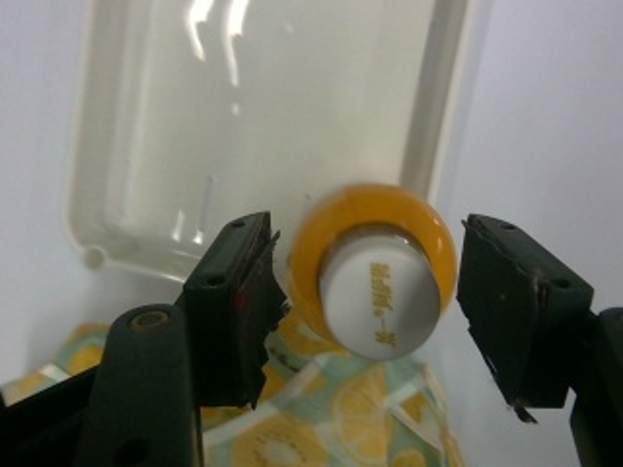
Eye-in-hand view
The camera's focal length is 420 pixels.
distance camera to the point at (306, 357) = 23.6 cm
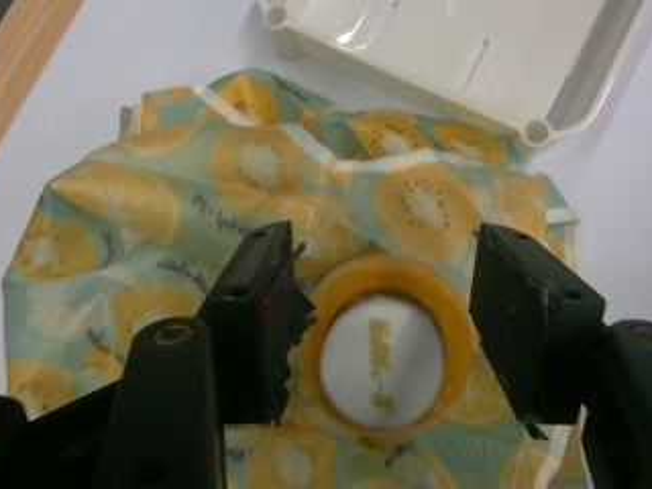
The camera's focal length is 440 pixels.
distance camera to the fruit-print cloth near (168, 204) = 19.4 cm
